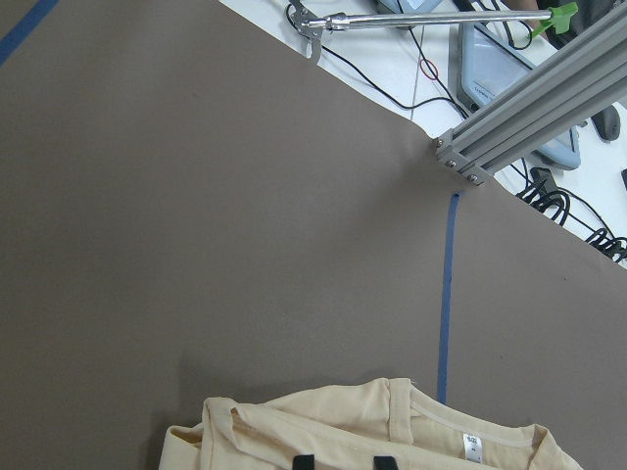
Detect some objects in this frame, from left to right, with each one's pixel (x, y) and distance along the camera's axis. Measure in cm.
metal rod: [337, 22]; 63.5 cm
beige shirt: [344, 427]; 32.3 cm
gray electronic device: [482, 67]; 82.7 cm
black cable: [527, 195]; 76.1 cm
black cable: [547, 201]; 72.3 cm
green plastic clamp: [560, 17]; 97.7 cm
aluminum profile beam: [589, 74]; 37.7 cm

